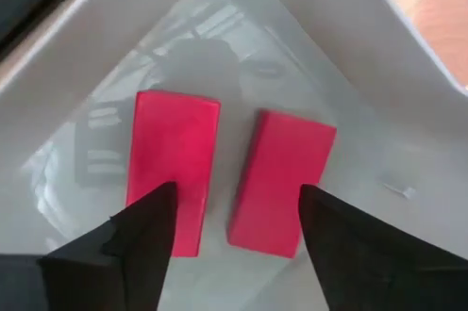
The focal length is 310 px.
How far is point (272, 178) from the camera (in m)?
0.132
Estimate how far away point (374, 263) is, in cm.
6.3
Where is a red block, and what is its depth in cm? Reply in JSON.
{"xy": [175, 117], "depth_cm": 11.3}
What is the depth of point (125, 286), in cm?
6.1
